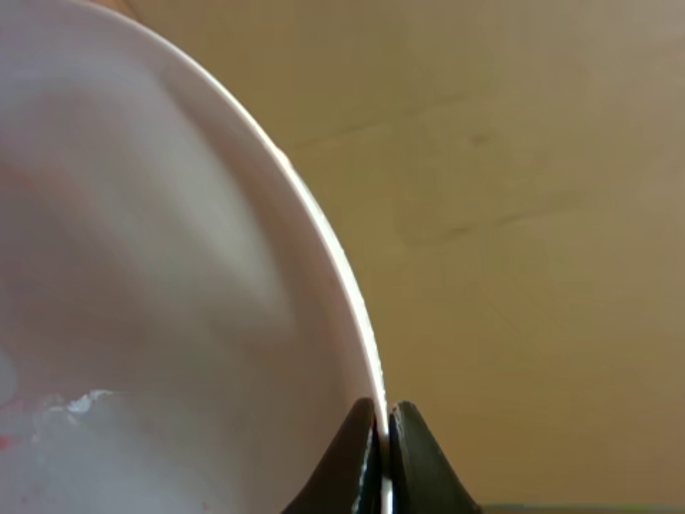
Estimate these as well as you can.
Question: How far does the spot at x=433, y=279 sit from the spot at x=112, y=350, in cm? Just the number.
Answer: 43.8

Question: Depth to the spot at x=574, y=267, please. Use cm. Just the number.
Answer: 47.8

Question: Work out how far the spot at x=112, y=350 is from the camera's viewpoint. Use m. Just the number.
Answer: 0.126

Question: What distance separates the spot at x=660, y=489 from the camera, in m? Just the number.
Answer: 0.608

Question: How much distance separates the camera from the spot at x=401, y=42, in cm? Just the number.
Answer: 37.5

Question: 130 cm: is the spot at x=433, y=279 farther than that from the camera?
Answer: nope

